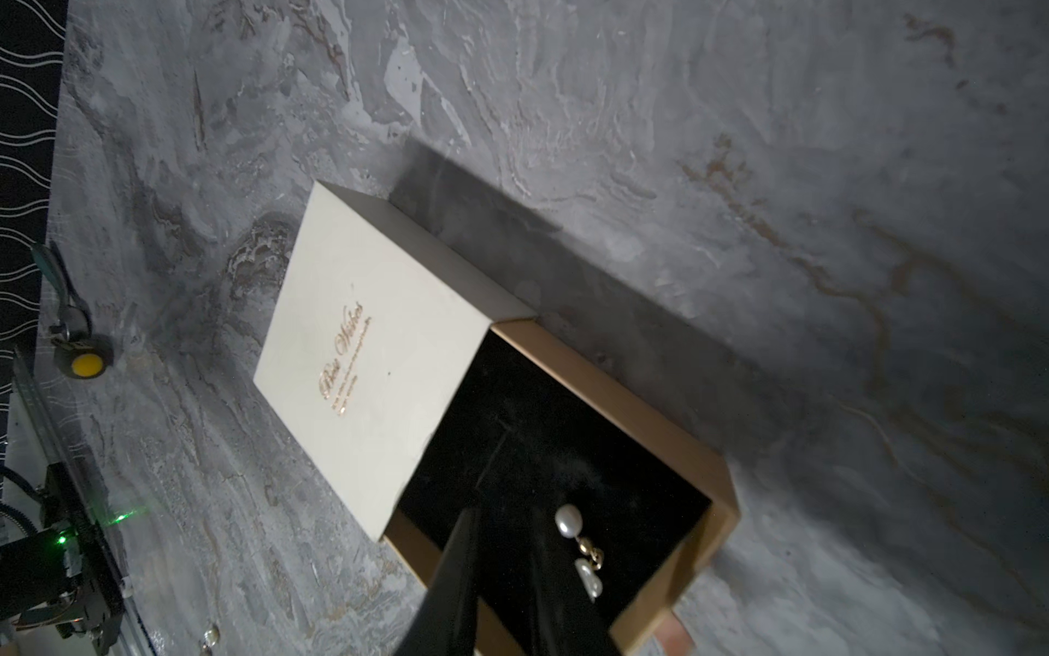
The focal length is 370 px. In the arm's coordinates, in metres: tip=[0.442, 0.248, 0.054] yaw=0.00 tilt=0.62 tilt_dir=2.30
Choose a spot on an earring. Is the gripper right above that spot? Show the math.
Earring: at (570, 511)
Going straight down, the gripper lands at: (545, 488)
Error right in the picture: about 0.009 m
Error up in the picture: about -0.003 m
Picture right, in the arm's axes = (cos(yaw), sin(yaw)) = (cos(0.00), sin(0.00)) = (1.000, 0.000)
Picture up, in the arm's axes = (-sin(yaw), cos(yaw)) = (0.000, 1.000)
Move = error right * picture right + error up * picture up = 0.009 * (1.000, 0.000) + (-0.003) * (0.000, 1.000) = (0.009, -0.003) m
Goal = tip + move = (0.442, 0.248) + (0.009, -0.003) = (0.451, 0.245) m
Length of the move = sqrt(0.009^2 + (-0.003)^2) = 0.009 m
Lined up (within 0.02 m)? 0.009 < 0.02, so yes
